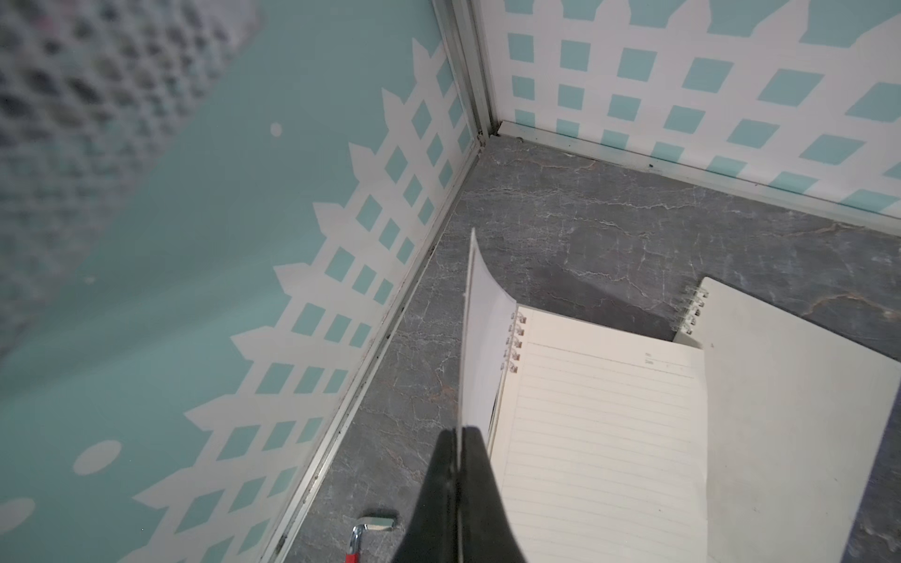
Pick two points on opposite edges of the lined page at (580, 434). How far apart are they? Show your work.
True span ≈ 18.4 cm
Edges: (495, 434), (706, 434)
Apparent span = 706 - 495 = 211 px
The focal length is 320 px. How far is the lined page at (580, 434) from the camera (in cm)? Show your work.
Depth = focal length * true span / apparent span = 320 * 18.4 / 211 = 27.9 cm
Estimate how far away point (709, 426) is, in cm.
27.8
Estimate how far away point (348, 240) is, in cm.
32.3
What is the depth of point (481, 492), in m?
0.069
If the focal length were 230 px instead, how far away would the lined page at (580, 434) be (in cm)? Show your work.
Depth = focal length * true span / apparent span = 230 * 18.4 / 211 = 20.1 cm
